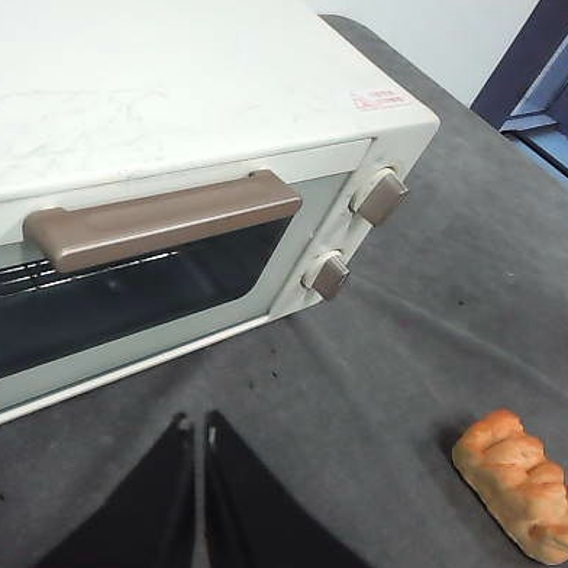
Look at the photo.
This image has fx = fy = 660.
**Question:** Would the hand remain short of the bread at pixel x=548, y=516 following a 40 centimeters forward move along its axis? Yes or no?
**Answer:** No.

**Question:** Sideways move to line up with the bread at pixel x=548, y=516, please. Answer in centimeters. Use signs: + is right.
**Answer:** 22.7

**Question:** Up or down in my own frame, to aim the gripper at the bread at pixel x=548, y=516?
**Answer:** down

